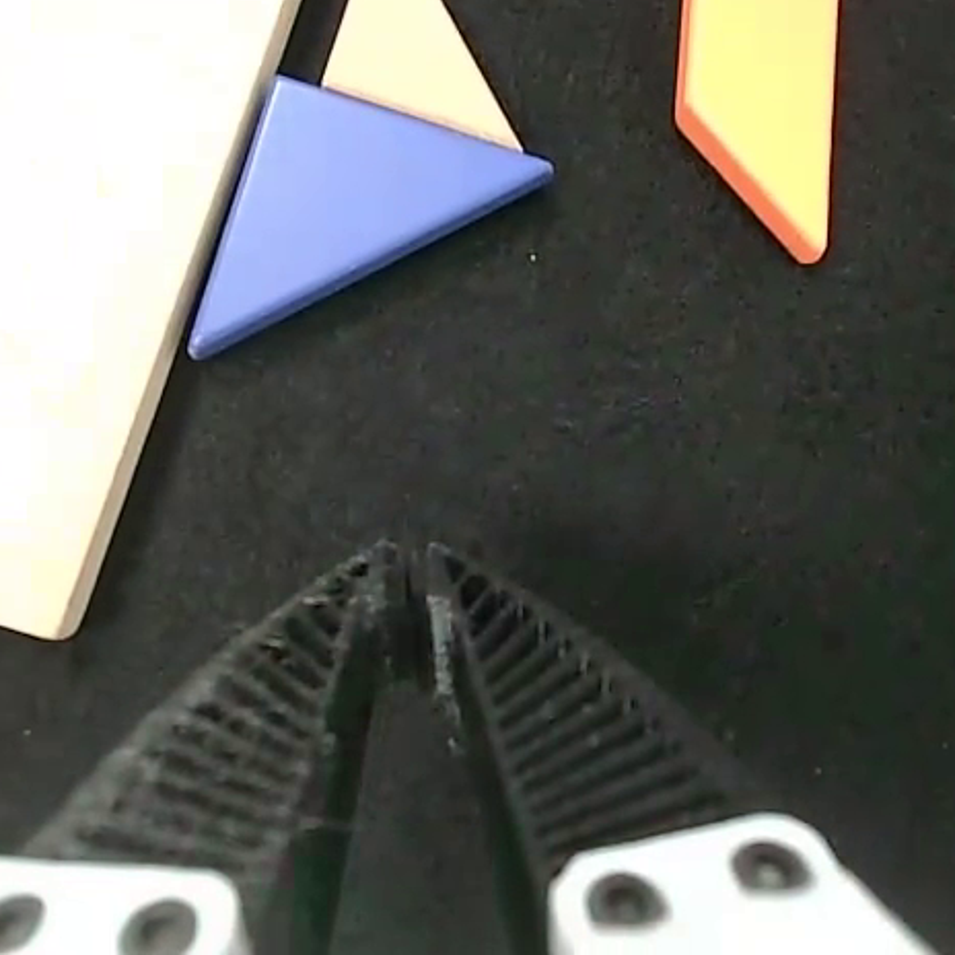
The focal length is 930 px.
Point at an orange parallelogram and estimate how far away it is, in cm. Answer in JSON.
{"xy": [764, 91], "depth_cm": 16.2}
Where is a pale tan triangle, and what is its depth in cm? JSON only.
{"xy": [412, 60], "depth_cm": 15.4}
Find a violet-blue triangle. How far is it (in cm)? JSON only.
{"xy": [348, 202], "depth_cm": 15.1}
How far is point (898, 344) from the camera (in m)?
0.165
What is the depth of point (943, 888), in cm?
15.9
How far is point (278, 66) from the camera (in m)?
0.160
